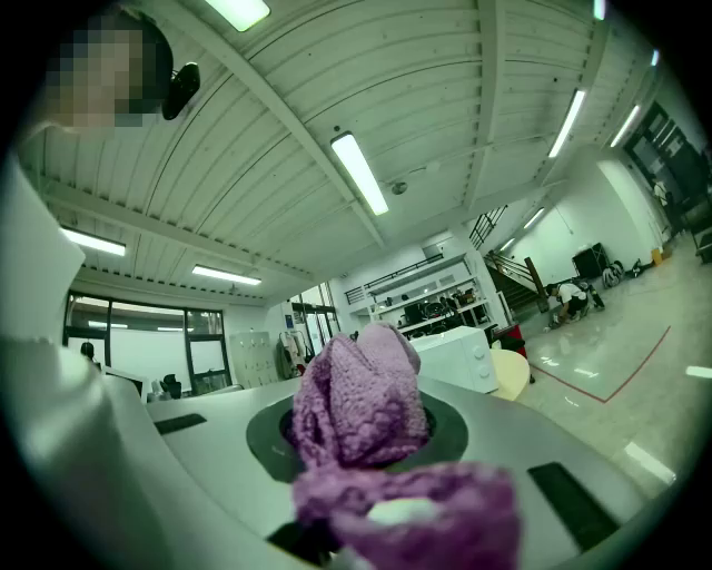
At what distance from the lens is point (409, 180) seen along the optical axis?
210.1 cm

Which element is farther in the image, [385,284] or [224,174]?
[385,284]

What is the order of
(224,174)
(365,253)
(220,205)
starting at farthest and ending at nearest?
(365,253)
(220,205)
(224,174)

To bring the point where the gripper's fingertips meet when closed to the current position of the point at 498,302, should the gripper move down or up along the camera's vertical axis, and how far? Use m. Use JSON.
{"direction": "down", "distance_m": 0.210}

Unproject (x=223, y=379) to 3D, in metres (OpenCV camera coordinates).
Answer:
(-3.164, 2.137, 2.945)

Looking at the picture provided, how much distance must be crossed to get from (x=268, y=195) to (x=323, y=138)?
0.89 m

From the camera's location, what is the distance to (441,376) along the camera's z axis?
0.55 meters

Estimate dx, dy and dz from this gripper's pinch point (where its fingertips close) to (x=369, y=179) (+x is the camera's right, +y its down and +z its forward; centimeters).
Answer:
(10.6, -114.4, 144.0)

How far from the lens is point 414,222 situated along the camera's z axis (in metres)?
3.16

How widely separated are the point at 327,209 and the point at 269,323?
3904 millimetres

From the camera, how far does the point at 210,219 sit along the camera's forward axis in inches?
63.63

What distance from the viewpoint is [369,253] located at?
362.7 centimetres

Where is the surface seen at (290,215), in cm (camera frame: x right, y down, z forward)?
(-95.2, -97.8, 211.3)

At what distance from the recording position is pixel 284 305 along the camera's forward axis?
17.373 feet

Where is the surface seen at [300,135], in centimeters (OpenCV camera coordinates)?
(-48.5, -123.9, 105.7)

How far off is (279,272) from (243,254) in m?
0.82

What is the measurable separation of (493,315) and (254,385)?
4897 millimetres

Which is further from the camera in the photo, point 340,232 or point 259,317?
point 259,317

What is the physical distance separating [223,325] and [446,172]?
548.0 centimetres

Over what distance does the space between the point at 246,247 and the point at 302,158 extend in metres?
1.70

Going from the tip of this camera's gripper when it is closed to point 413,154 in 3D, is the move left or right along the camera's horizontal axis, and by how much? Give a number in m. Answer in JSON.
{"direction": "right", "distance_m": 0.653}

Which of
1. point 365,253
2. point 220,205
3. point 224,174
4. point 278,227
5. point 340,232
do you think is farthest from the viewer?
point 365,253

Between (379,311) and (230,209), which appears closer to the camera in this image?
(230,209)

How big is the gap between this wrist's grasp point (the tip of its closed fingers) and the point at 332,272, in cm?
386.6

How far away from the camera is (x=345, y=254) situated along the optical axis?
3.68 meters

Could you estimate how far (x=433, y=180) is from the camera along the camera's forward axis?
2.18 meters

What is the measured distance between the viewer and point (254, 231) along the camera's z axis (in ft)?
6.95
